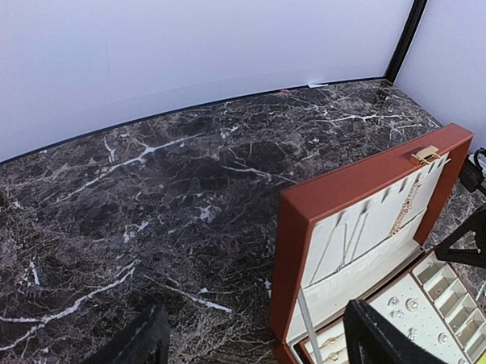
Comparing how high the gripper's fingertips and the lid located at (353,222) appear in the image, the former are lower.
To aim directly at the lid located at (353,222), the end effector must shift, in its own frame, down.
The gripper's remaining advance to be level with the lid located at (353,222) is 109 mm.
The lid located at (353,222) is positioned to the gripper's right.
